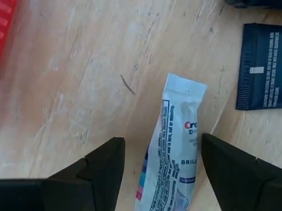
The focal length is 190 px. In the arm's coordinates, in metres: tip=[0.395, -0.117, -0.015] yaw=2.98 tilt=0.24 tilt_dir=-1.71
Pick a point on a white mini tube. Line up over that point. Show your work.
White mini tube: pixel (172, 147)
Spot straight below the gripper: (162, 140)
Offset right in the picture ≈ 0.003 m
Offset up in the picture ≈ 0.001 m
Picture right, in the arm's axes = (cos(yaw), sin(yaw)) = (cos(2.98), sin(2.98)) = (-0.987, 0.161)
Picture up, in the arm's axes = (-sin(yaw), cos(yaw)) = (-0.161, -0.987)
Move = offset right × picture right + offset up × picture up = 0.003 × (-0.987, 0.161) + 0.001 × (-0.161, -0.987) = (-0.003, -0.001) m
New position = tip + move = (0.395, -0.117) + (-0.003, -0.001) = (0.392, -0.118) m
Distance to move = √((-0.003)² + (-0.001)²) = 0.003 m
Lined up before the move (within 0.02 m)? 0.003 < 0.02, so yes
